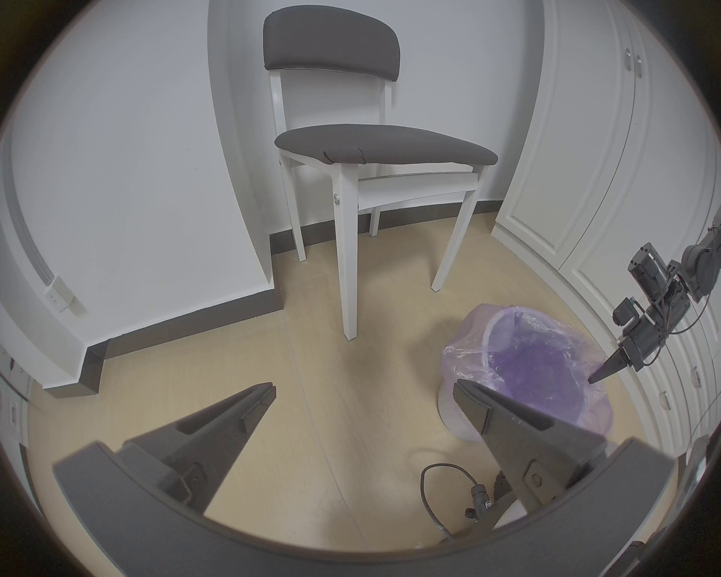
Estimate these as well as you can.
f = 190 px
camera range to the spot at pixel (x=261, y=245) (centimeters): 50
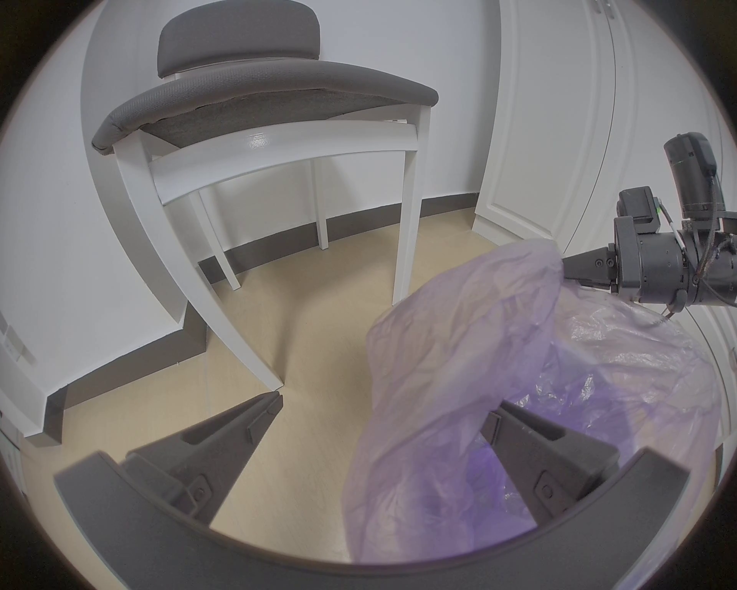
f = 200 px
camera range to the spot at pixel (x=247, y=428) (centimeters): 6
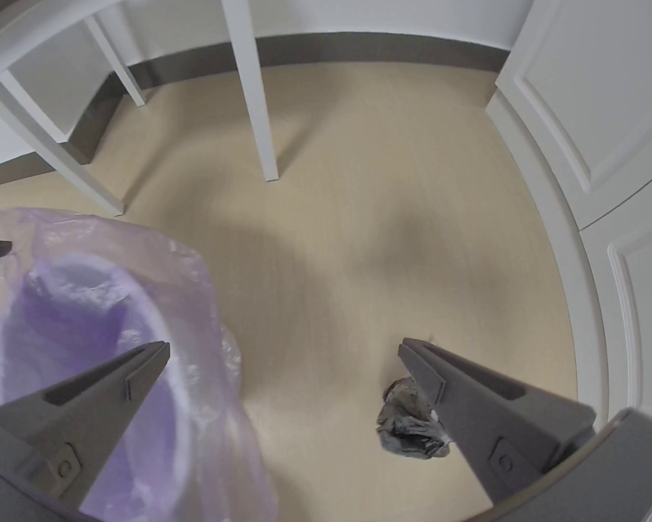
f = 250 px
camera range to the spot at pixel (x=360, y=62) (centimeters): 59
